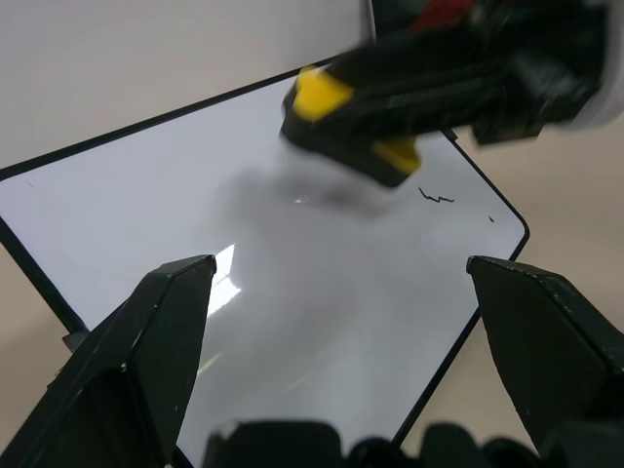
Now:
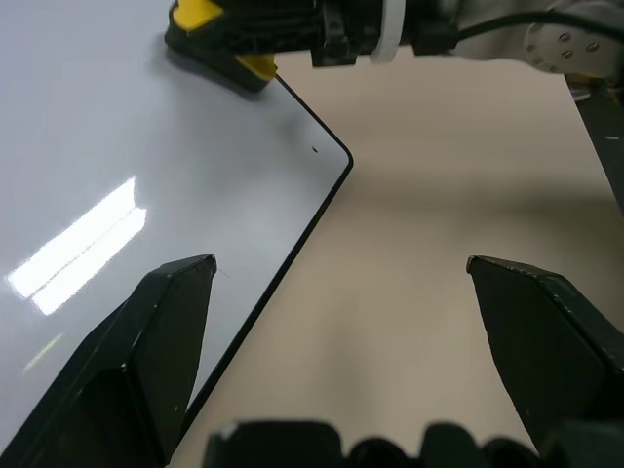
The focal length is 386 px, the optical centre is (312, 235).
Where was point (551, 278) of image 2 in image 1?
on the gripper
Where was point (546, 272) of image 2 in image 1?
on the gripper
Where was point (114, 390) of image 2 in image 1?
on the gripper
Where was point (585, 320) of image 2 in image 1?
on the gripper
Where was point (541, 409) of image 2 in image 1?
on the gripper
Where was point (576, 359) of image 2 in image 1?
on the gripper
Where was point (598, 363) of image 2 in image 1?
on the gripper
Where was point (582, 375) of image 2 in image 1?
on the gripper
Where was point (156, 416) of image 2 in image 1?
on the gripper
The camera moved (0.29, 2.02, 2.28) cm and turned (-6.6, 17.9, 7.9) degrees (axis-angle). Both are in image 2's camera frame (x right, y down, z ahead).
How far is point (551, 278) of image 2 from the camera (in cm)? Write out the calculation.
Match in image 1: it moves with the camera, so can't triangulate
Estimated depth ~ 7.7 cm
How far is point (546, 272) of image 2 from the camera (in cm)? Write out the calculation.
Match in image 1: it moves with the camera, so can't triangulate
Estimated depth ~ 7.9 cm
